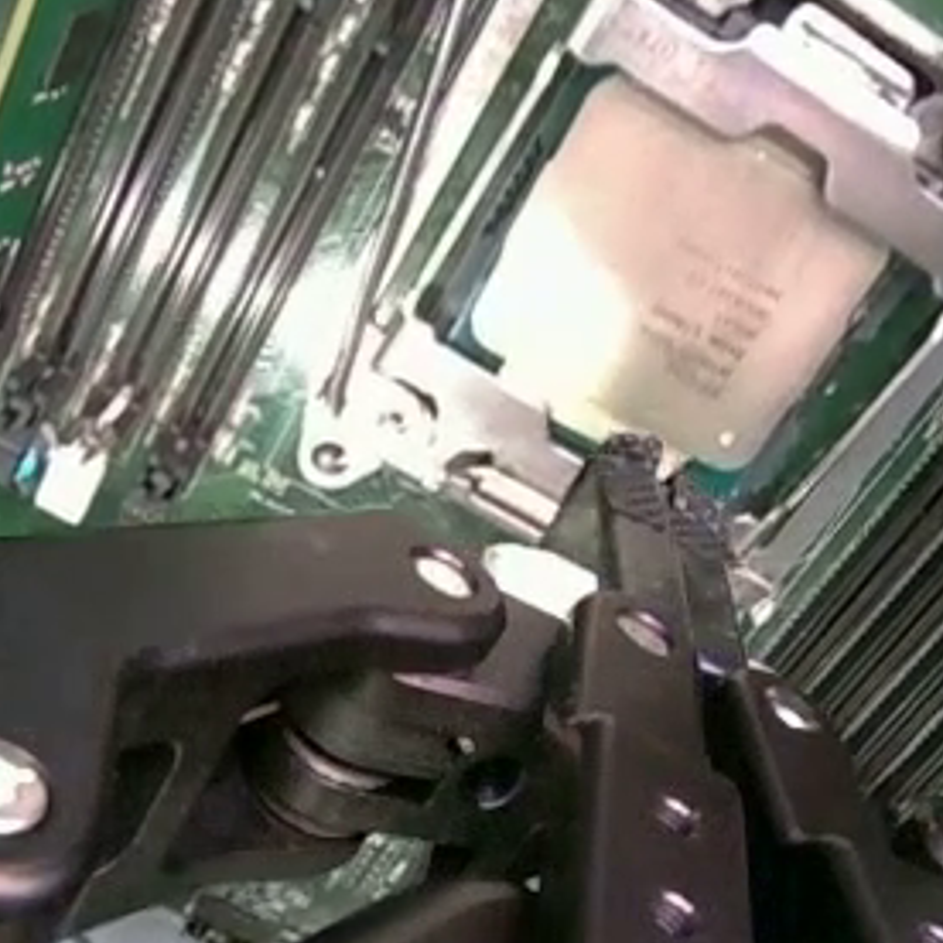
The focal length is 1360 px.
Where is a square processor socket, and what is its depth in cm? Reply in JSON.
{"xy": [678, 285], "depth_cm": 17.4}
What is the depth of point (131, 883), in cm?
9.8
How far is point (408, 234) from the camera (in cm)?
17.7
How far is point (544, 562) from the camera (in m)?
0.141
